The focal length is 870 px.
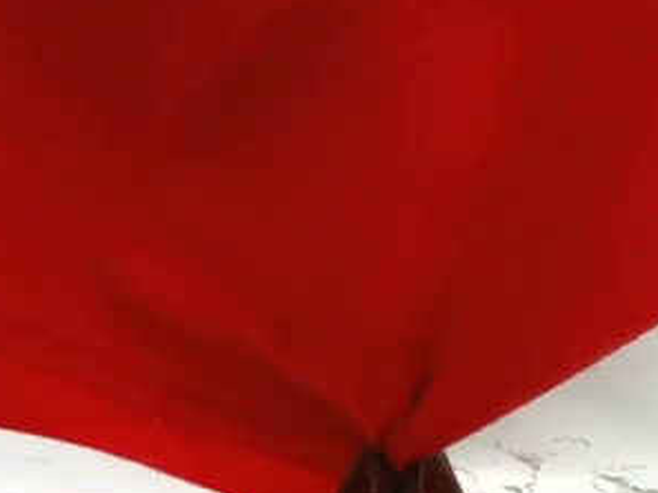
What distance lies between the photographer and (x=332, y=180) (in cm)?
11.7

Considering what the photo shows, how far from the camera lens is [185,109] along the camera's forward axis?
0.382ft

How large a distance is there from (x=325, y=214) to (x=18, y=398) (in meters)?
0.065

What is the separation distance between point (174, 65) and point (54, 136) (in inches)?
0.83

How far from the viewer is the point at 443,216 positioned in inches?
4.54

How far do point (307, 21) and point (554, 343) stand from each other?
5.4cm

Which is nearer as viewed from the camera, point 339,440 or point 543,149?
point 543,149

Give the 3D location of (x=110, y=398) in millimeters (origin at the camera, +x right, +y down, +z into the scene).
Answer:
(-35, 25, 142)

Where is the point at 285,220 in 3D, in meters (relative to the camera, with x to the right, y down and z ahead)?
(-0.006, -0.003, 0.122)

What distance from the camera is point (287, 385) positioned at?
0.135 meters

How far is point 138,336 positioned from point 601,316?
6.9cm

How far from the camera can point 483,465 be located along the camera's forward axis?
0.480 feet

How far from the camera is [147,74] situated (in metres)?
0.115

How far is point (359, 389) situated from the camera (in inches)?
5.22

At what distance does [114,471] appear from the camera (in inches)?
6.69

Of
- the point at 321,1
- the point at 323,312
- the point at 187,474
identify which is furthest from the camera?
the point at 187,474

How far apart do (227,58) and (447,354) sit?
5.0 cm

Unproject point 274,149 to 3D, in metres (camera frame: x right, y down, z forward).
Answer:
(-0.007, -0.012, 0.117)

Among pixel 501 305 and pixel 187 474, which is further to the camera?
pixel 187 474

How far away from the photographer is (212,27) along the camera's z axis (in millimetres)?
110

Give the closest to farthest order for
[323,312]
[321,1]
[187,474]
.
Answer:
1. [321,1]
2. [323,312]
3. [187,474]

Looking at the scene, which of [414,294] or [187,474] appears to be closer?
[414,294]
